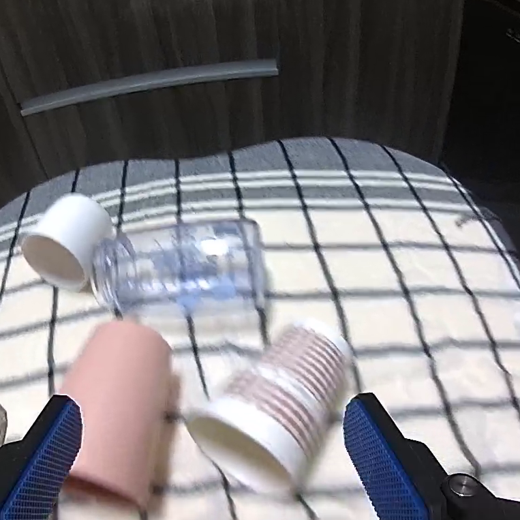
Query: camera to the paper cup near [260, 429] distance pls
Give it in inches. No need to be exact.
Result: 8 in
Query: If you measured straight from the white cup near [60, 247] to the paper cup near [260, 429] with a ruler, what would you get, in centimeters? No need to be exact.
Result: 22 cm
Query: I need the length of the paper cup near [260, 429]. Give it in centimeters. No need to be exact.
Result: 11 cm
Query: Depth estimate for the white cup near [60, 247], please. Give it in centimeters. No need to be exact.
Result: 33 cm
